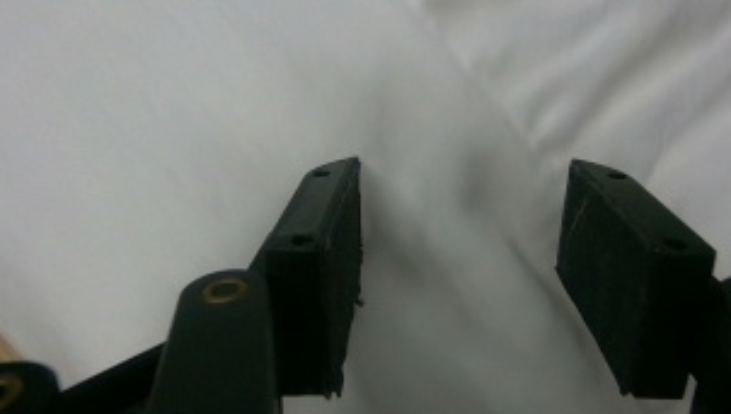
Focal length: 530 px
From the camera, how far is point (x=415, y=163), in millimeters?
165
From the camera, how far is point (x=514, y=267), in millimeters?
146
From the camera, how far is point (x=509, y=122), in millimeters?
166
From the camera, how far is point (x=71, y=219), in millimeters?
176
